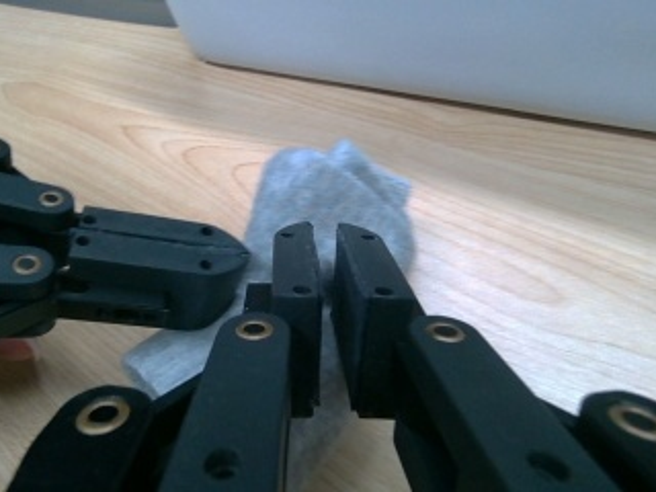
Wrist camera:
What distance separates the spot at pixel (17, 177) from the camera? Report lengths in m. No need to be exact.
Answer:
0.11 m.
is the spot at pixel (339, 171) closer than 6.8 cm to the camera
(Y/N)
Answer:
N.
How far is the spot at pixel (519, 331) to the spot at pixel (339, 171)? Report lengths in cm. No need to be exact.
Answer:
7 cm.
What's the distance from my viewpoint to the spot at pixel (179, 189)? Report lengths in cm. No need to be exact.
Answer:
18 cm.
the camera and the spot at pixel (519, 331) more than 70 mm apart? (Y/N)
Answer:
Y.
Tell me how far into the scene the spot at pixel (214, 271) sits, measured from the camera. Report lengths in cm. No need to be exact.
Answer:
9 cm.
